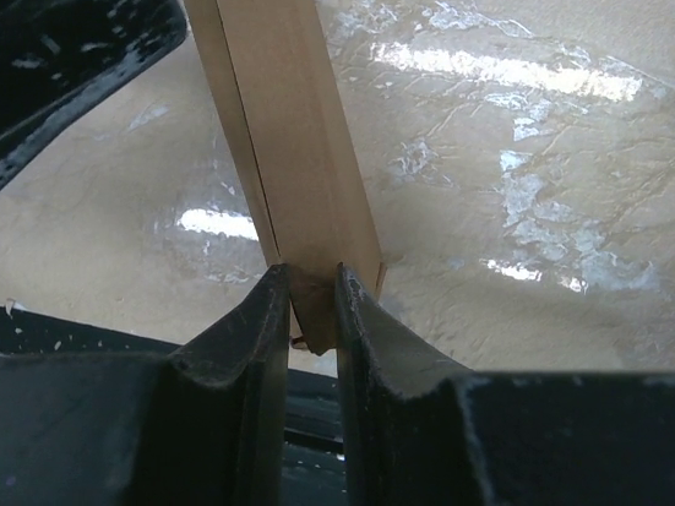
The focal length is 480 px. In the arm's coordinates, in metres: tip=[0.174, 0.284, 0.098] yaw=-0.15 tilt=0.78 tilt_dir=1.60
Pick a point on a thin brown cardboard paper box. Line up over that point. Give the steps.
Thin brown cardboard paper box: pixel (249, 3)
Spot straight below the gripper: (314, 274)
Gap right in the image ≈ -0.017 m
Gap up in the image ≈ 0.079 m
Image right, in the arm's axes = (cos(yaw), sin(yaw)) = (cos(-0.15), sin(-0.15)) = (0.989, -0.149)
Image up, in the arm's axes = (-sin(yaw), cos(yaw)) = (0.149, 0.989)
Move = gap right × image right + gap up × image up = -0.017 × (0.989, -0.149) + 0.079 × (0.149, 0.989) = (-0.005, 0.081) m
New position = tip + move = (0.174, 0.284) + (-0.005, 0.081) = (0.169, 0.365) m
Distance to move = √((-0.005)² + 0.081²) = 0.081 m
Lined up already (within 0.02 m)? 0.081 ≥ 0.02, so no
